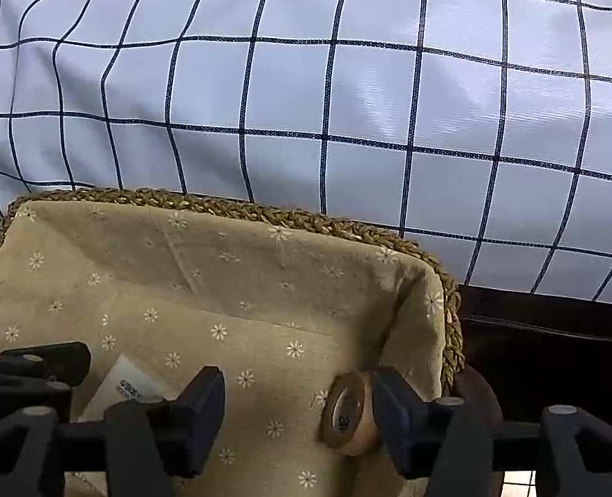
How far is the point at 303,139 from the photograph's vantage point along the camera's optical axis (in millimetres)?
209

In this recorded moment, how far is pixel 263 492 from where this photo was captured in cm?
26.3

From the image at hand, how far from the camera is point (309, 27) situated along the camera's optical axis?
0.661 ft

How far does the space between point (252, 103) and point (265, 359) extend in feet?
0.485

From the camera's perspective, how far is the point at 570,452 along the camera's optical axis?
0.227ft

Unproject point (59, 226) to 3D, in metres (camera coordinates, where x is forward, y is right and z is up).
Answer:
(0.258, -0.134, 0.012)

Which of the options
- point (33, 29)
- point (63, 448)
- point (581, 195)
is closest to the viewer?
point (63, 448)

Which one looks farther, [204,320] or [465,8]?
[204,320]

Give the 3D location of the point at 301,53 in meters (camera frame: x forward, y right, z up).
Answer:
(0.202, -0.002, 0.080)

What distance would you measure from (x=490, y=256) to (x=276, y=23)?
13.9 centimetres

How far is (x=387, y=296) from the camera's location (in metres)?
0.232

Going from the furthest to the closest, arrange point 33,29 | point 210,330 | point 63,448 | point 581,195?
point 210,330 → point 33,29 → point 581,195 → point 63,448

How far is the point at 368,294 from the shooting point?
238 millimetres

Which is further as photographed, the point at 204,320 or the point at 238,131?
the point at 204,320

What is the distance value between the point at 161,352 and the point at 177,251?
0.264 feet

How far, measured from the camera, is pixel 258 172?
0.726ft

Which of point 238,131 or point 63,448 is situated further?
point 238,131

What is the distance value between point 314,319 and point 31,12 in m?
0.233

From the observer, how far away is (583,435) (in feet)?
0.252

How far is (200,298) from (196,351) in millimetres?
32

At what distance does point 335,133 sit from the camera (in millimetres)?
205

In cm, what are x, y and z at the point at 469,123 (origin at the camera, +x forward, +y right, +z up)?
(18.9, 6.3, 4.9)

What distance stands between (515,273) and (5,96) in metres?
0.280
